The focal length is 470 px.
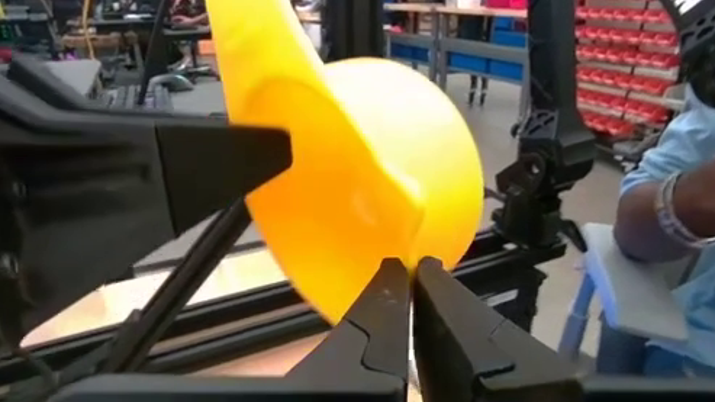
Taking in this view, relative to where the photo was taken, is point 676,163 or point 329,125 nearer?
point 329,125

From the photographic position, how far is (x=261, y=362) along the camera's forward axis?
1.360 ft

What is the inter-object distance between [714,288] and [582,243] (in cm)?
23.9

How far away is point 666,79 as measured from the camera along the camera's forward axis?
2.755 meters

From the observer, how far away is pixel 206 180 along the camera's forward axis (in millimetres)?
117

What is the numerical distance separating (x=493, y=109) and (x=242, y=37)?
4.326 metres

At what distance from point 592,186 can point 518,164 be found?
2571 mm

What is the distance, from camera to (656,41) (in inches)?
109.15

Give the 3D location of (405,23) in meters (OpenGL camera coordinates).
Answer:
(0.461, 1.706, -4.542)

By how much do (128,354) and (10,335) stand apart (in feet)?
1.033

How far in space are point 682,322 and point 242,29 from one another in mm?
641

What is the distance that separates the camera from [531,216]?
535 mm

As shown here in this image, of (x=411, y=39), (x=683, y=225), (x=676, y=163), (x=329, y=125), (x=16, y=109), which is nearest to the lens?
(x=16, y=109)

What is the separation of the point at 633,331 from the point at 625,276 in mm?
99

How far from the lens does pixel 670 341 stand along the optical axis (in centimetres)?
55.3

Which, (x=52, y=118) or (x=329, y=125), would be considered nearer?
(x=52, y=118)

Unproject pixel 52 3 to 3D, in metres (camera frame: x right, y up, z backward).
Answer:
(-2.062, 1.335, -3.189)

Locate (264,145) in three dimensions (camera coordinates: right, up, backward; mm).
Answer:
(-24, 14, -123)

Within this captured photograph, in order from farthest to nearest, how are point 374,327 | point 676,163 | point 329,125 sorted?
point 676,163, point 329,125, point 374,327

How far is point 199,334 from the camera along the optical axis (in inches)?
16.92

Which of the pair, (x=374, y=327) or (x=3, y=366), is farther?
(x=3, y=366)

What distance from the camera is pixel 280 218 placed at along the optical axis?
0.137 m

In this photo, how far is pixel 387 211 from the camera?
0.379 ft
